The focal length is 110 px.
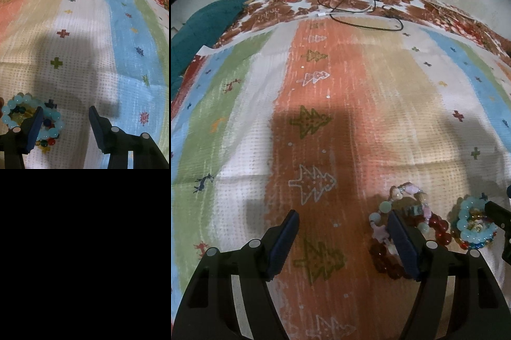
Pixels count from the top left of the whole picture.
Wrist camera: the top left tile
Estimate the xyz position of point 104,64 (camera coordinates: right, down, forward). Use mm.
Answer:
(28, -28, 150)

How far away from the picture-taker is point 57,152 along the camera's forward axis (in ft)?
0.36

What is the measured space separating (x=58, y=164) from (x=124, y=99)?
0.396 feet

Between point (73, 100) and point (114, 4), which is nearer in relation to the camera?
point (73, 100)

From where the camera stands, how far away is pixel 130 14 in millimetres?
216

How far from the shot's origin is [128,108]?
13.9 centimetres

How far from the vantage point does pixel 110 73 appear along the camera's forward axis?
0.15 m

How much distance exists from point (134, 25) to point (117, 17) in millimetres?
45

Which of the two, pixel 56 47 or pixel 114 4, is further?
pixel 114 4

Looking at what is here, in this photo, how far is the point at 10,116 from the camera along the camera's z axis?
0.359 feet

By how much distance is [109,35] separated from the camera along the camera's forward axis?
6.75 inches

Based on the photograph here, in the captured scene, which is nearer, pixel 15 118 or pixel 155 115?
pixel 15 118

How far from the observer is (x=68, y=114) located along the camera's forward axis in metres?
0.12

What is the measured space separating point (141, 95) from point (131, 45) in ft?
0.30

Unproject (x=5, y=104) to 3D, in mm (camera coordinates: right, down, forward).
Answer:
(-102, 28, 112)

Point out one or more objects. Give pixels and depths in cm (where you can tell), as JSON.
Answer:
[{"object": "cloth", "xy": [129, 47], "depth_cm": 17.2}, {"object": "light blue bracelet", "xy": [15, 101]}]

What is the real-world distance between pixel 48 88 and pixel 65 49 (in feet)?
0.20

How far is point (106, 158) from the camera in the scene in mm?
117
